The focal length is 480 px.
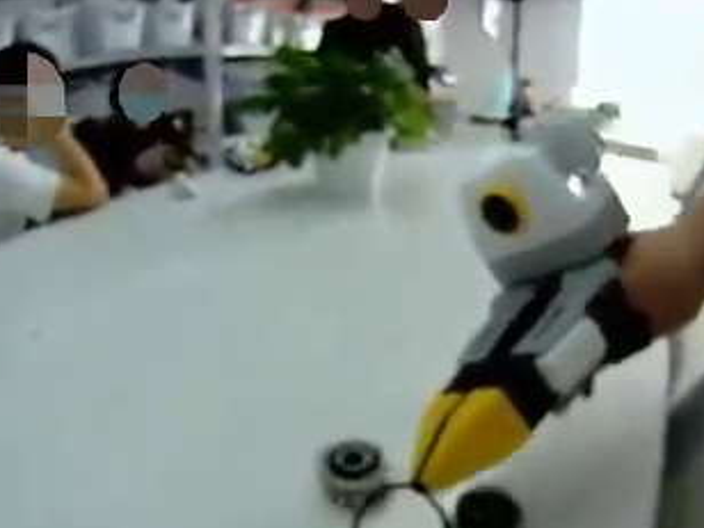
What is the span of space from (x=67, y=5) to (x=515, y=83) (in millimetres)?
2374

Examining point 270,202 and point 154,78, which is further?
point 154,78

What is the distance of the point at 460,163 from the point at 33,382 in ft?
3.925

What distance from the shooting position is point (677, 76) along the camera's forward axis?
392.2 centimetres

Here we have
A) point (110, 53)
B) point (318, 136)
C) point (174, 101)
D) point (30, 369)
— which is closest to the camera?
point (30, 369)

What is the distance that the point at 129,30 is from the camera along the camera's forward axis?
76.22 inches

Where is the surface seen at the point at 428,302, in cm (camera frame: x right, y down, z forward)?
(7.9, 4.0, 49.7)

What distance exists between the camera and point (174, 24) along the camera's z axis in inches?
83.75

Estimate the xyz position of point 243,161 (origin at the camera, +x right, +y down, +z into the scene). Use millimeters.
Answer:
(-295, -281, 1274)

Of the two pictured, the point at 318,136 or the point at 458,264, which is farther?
the point at 318,136

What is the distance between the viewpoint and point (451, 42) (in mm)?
4932

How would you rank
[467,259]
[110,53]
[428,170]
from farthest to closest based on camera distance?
1. [110,53]
2. [428,170]
3. [467,259]

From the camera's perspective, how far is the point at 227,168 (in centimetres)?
140.1

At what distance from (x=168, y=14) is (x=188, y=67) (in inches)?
19.25

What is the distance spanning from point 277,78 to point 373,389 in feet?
2.377

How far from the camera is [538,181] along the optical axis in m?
0.220

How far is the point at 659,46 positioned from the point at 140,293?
5.314m

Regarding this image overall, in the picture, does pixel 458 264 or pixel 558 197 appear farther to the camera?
pixel 458 264

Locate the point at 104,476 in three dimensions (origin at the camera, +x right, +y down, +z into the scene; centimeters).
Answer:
(-17.2, 13.3, 27.4)

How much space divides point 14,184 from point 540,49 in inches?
203.36

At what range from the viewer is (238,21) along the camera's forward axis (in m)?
2.535

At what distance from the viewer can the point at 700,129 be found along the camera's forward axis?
393.1 cm

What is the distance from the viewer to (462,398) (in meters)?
0.199
